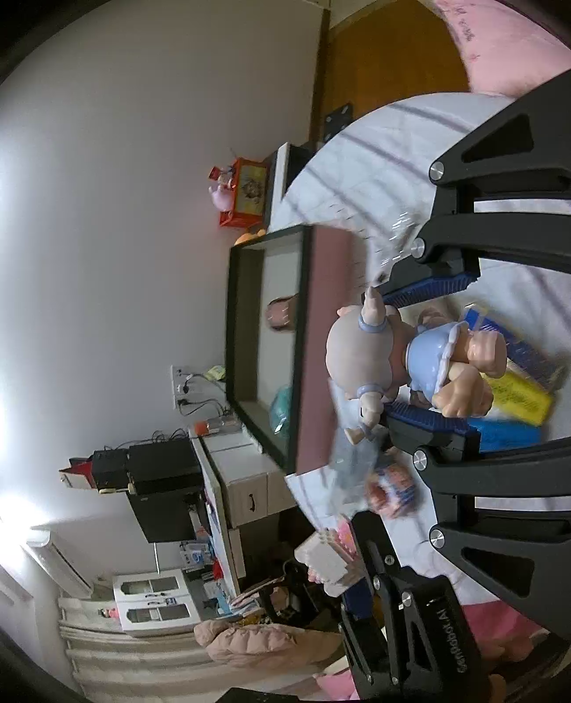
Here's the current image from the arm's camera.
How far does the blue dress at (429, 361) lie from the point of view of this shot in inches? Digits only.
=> 3.3
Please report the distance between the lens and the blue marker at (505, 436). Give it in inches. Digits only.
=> 5.2
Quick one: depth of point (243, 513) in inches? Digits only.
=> 43.7
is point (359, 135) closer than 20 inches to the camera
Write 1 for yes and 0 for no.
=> 1
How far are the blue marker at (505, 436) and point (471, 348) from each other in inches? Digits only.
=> 4.1
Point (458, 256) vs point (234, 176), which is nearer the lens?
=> point (458, 256)
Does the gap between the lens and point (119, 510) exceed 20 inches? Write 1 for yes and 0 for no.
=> 1
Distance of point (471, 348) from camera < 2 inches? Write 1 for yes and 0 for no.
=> 0
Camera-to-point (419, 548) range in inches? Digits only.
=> 7.7
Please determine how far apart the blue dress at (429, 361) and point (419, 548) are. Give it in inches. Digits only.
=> 9.0
